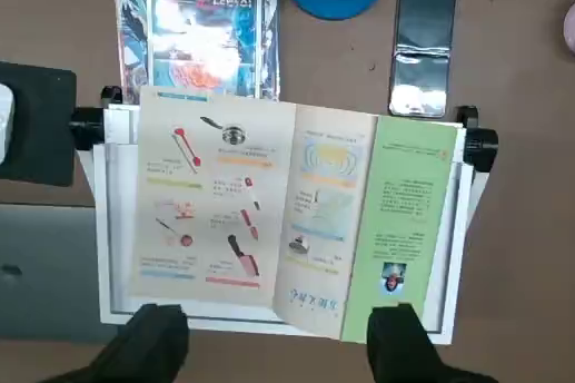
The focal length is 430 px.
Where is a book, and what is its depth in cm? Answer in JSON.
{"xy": [298, 210], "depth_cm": 46.2}
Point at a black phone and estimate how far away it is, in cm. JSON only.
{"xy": [425, 7], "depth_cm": 55.5}
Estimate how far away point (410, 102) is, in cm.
57.5
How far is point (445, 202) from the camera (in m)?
0.483
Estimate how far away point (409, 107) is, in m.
0.576
